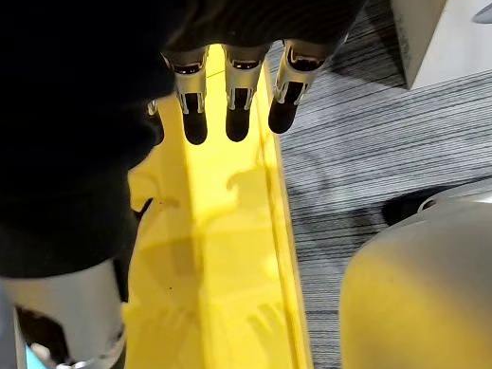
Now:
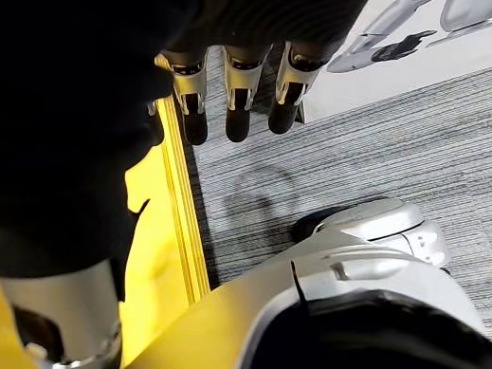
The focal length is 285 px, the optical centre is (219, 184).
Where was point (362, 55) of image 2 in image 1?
out of view
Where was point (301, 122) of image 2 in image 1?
[406, 89]
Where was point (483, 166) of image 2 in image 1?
out of view
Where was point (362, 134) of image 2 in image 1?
[483, 104]
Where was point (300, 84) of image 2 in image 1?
on the gripper
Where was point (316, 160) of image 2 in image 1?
[420, 133]
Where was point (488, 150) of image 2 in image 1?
out of view
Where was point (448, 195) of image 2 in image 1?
out of view
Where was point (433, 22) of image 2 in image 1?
out of view
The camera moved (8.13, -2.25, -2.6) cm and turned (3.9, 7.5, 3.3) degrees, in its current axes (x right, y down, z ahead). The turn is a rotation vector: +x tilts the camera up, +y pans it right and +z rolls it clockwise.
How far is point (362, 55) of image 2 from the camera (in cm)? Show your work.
Match in image 1: out of view, so can't triangulate
Depth ~ 35.3 cm
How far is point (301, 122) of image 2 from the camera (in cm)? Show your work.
Match in image 1: (406, 89)
Lens distortion: small
With the camera's turn undone = (406, 89) rotated by (-3.9, -7.5, -3.3) degrees = (349, 107)
Parallax in x = 349 - 301 = 48 px
Pixels from centre = 349 - 219 = 130 px
Depth = (focal length * move right - pixels from centre * move ahead) / parallax = (285 * 8.13 - 130 * (-2.6)) / 48 = (2317.05 - (-338)) / 48 = 2655.05 / 48 = 55.3 cm
